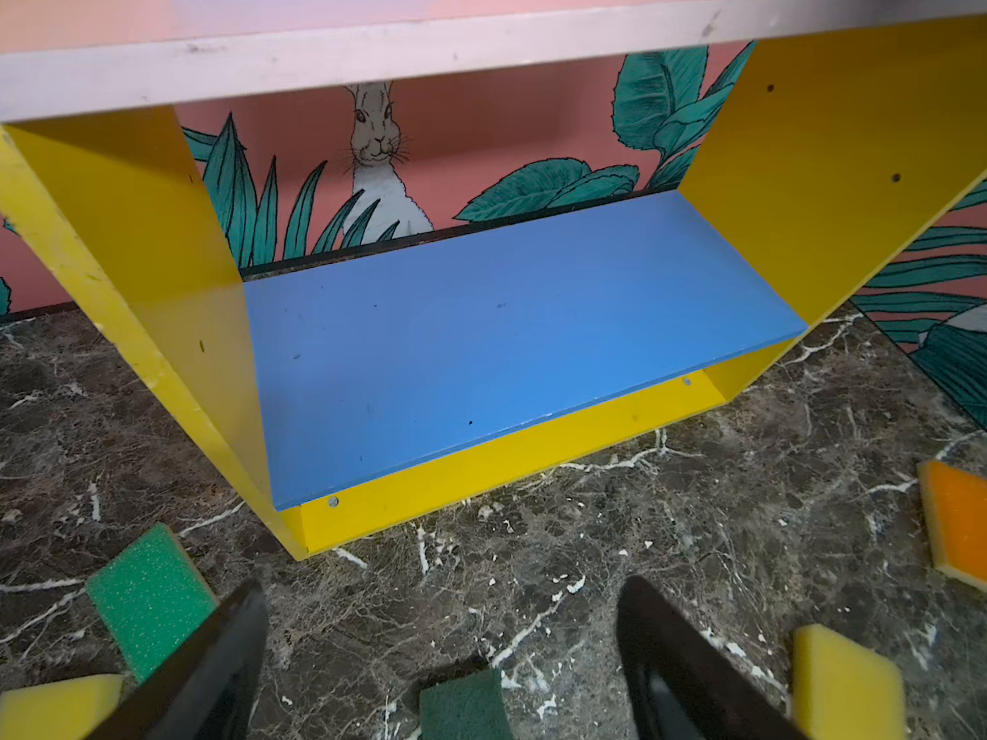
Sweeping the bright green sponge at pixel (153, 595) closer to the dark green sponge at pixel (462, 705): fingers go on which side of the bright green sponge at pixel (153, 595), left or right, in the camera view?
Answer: left
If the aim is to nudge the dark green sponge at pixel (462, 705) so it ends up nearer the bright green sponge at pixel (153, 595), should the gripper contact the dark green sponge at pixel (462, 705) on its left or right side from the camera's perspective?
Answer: right
